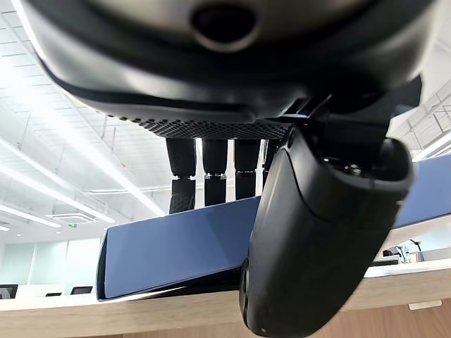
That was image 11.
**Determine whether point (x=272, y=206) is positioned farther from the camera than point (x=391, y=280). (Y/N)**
N.

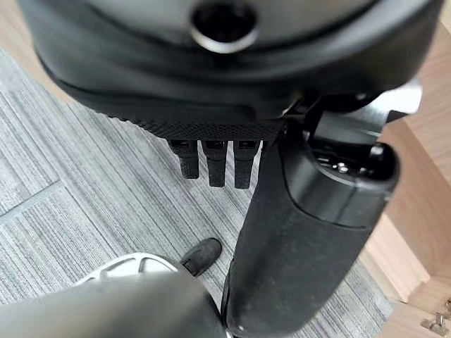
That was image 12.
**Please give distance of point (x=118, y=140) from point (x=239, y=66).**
About 58.4 centimeters.

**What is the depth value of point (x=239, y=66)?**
About 4.6 centimeters.

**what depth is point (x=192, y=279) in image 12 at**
About 12.1 centimeters.

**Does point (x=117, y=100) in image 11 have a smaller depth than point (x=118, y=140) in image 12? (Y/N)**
Y.

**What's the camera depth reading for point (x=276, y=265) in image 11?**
About 6.3 centimeters.

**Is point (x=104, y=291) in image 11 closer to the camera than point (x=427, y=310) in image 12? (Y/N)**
Y.

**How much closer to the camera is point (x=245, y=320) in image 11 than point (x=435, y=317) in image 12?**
33.4 centimeters.

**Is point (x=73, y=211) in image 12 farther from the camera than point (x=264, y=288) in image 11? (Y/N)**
Y.

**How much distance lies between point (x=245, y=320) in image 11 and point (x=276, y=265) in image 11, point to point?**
About 3.5 centimeters.

